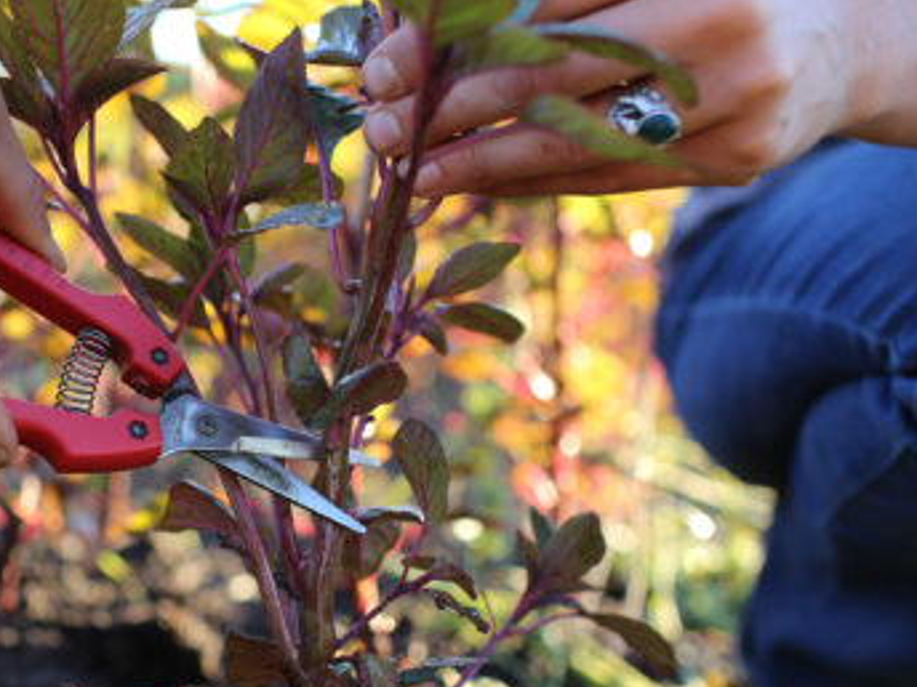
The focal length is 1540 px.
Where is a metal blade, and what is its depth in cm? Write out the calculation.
Location: (238, 432)
Edge pixels: (163, 419), (379, 461)
Apparent span = √((379 − 163)² + (461 − 419)²) = 220 px
Physical span ≈ 6.6 cm
Depth = focal length × physical span ÷ apparent span = 1540 × 6.6 ÷ 220 = 46.2 cm
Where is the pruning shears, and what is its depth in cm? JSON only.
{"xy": [142, 371], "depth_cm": 48.0}
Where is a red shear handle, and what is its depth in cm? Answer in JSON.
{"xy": [62, 299], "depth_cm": 47.0}
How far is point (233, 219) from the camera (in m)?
0.45
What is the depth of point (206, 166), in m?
0.43
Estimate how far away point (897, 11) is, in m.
0.51
